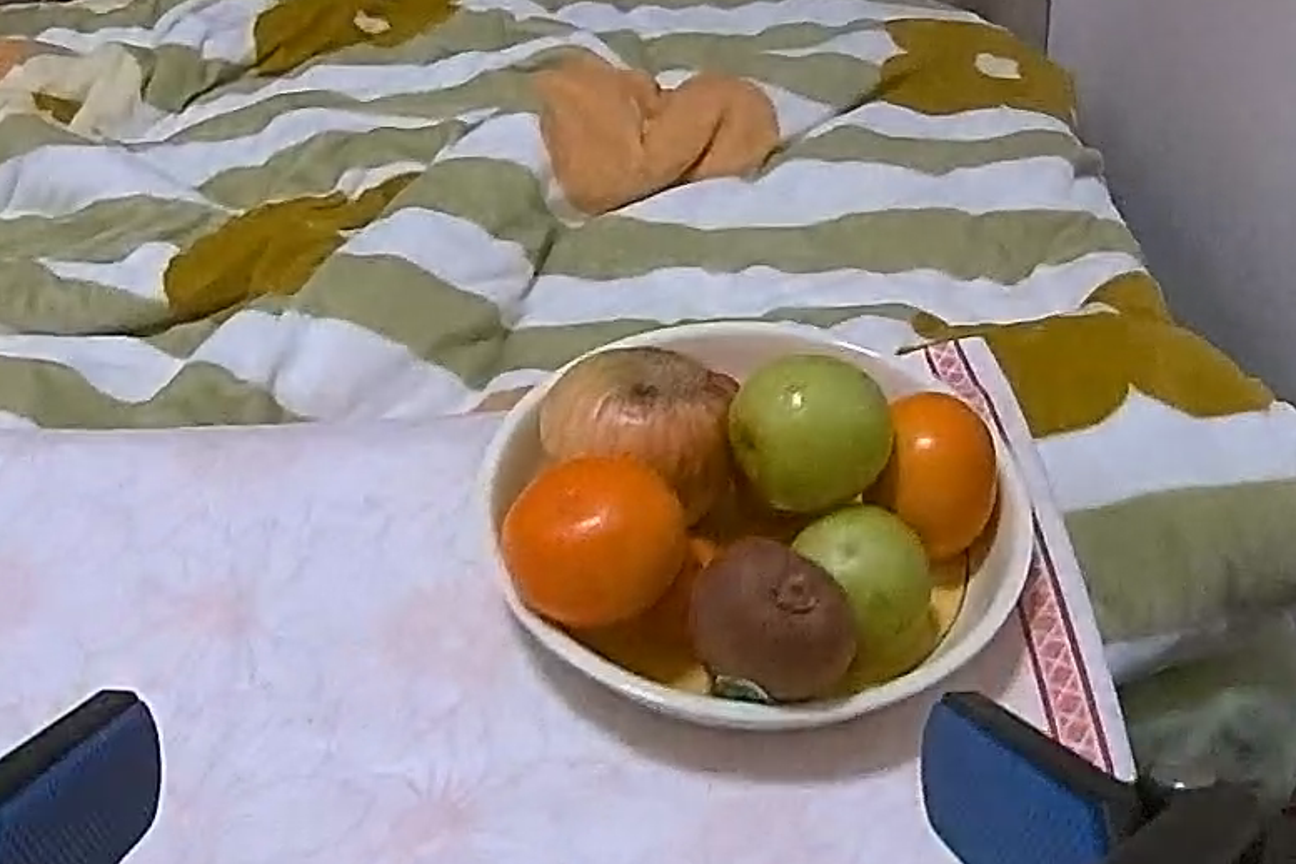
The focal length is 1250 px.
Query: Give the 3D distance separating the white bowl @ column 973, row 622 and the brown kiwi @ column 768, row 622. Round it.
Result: 9 cm
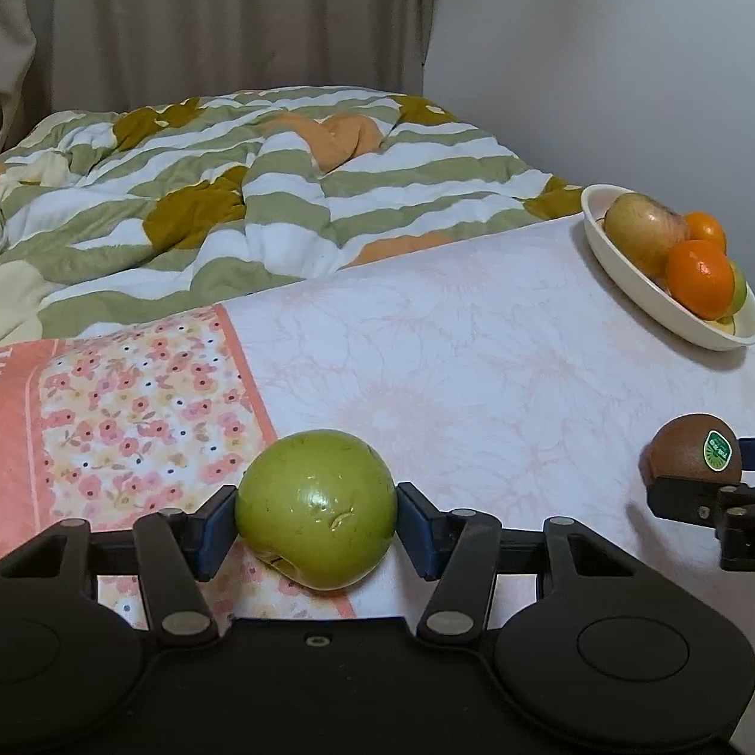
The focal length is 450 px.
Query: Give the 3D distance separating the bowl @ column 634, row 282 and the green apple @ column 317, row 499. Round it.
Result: 27 cm
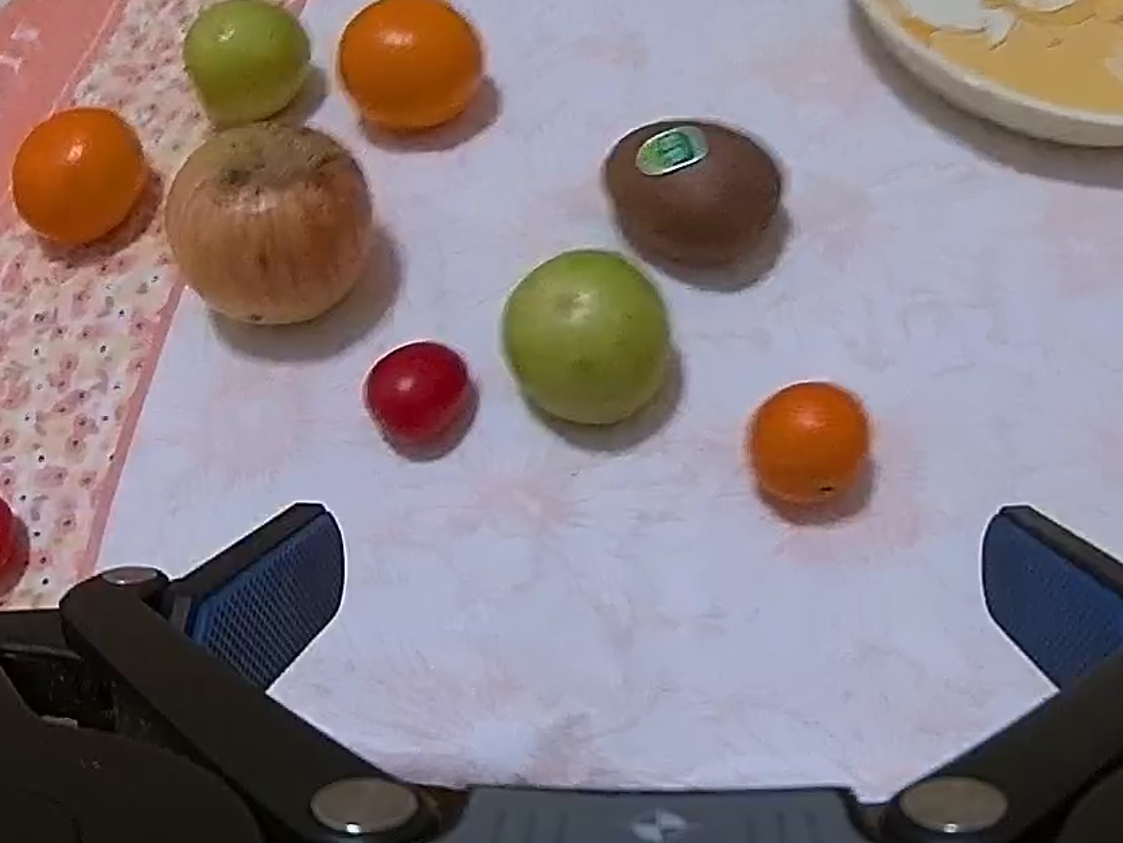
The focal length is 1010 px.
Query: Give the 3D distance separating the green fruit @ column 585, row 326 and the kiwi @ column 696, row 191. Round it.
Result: 7 cm
